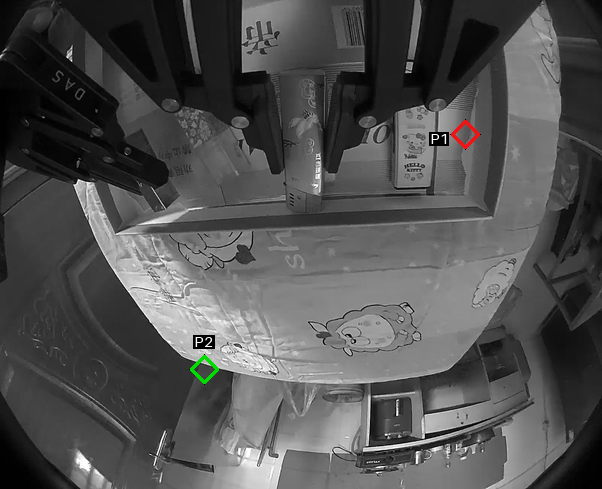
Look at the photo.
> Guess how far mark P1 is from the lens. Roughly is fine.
115 mm.
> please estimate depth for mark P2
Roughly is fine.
1048 mm.
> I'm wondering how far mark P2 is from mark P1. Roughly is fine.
1447 mm.
